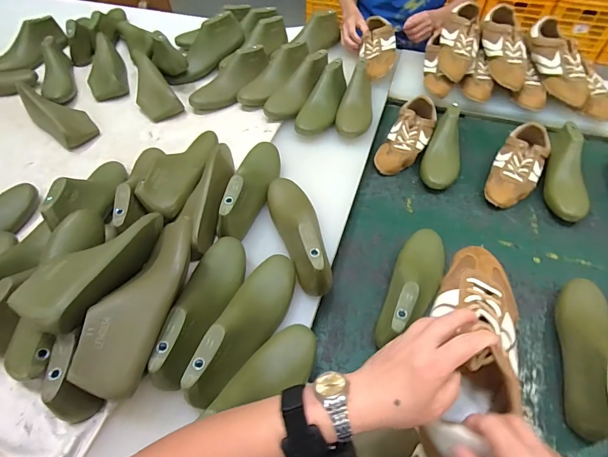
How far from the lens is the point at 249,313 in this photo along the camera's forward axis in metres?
0.556

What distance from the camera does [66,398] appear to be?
18.74 inches

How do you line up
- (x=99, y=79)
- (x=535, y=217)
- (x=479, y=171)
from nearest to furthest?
(x=535, y=217) → (x=479, y=171) → (x=99, y=79)

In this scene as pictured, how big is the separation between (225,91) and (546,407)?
1018mm

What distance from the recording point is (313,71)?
0.985 m

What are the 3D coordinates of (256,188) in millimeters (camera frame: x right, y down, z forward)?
(-100, -83, 749)

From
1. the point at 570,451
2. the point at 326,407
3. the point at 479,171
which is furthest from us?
the point at 479,171

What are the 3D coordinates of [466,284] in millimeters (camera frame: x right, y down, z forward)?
(193, 67, 428)

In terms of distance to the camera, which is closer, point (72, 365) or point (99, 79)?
point (72, 365)

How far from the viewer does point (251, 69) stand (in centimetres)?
104.1

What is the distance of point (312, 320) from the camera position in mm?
628

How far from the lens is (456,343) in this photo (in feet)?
1.028

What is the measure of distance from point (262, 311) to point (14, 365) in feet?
1.201

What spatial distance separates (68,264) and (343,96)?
741 mm

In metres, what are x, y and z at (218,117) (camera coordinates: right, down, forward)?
(-0.236, -0.301, 0.984)

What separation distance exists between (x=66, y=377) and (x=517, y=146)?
0.994 m

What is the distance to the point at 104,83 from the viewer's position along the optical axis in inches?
39.53

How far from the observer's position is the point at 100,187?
0.733 m

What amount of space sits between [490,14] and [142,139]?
3.314 feet

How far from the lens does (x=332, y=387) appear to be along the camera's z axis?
310mm

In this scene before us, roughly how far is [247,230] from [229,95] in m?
0.504

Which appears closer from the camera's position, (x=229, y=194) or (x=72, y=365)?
(x=72, y=365)

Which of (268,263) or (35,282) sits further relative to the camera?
(268,263)
